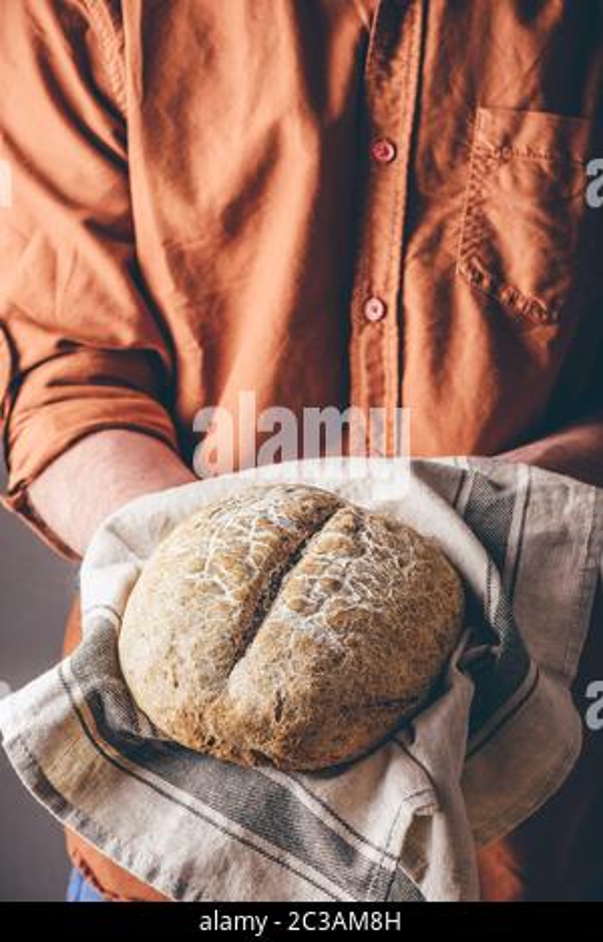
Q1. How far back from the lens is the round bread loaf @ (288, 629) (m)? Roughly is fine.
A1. 0.86 meters

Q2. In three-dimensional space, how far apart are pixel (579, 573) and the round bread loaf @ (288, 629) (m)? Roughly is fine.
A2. 0.21 meters

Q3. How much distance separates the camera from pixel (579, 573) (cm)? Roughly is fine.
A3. 96 centimeters

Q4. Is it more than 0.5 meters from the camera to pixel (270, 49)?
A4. Yes

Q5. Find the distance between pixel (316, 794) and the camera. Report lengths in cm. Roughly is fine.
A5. 85 centimeters

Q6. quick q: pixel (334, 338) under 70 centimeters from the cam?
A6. No

